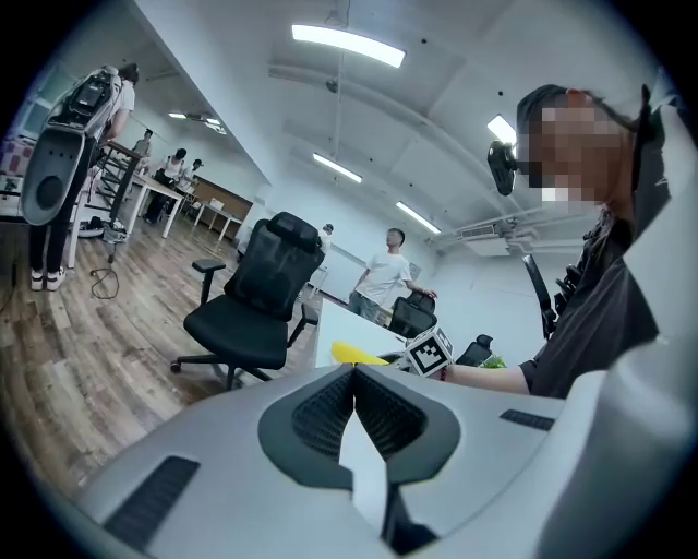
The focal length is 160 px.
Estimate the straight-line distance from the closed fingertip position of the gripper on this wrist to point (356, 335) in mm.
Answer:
557

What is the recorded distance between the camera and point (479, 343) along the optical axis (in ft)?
7.16

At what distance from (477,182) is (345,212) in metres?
3.46

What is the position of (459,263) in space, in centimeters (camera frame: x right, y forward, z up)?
(290.9, 400.8, 47.9)

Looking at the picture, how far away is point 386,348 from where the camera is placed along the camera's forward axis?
67.3 centimetres

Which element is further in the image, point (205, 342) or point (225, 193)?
point (225, 193)

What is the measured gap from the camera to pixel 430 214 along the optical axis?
366.0cm

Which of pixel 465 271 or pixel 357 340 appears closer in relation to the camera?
pixel 357 340

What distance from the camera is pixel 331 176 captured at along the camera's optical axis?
4.34 meters

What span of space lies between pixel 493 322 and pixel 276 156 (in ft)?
20.90

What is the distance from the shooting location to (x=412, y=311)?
1675mm

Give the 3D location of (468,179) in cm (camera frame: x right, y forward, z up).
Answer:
(210.7, 235.5, 184.7)

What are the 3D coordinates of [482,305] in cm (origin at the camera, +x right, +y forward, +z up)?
(262.8, 281.5, -48.0)

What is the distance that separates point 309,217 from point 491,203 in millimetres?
4434

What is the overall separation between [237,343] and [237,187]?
223.00 inches

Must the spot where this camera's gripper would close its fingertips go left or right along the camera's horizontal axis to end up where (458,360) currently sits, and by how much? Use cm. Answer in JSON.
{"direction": "right", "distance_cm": 177.3}

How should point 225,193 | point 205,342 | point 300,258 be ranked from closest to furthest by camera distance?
point 205,342
point 300,258
point 225,193

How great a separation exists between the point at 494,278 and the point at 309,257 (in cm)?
365.5

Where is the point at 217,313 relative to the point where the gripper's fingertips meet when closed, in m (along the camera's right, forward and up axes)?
(-0.702, 0.599, -0.115)

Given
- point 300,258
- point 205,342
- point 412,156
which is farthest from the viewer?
point 412,156

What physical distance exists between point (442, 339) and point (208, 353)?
133.6 cm

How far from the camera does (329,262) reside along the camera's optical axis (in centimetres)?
482.2

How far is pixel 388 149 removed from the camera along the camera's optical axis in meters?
2.78

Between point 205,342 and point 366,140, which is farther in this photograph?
point 366,140

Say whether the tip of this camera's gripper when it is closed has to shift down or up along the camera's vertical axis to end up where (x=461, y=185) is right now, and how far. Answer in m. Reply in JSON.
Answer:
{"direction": "up", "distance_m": 1.903}

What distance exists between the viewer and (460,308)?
3310 millimetres

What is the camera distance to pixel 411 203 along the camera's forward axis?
146.86 inches
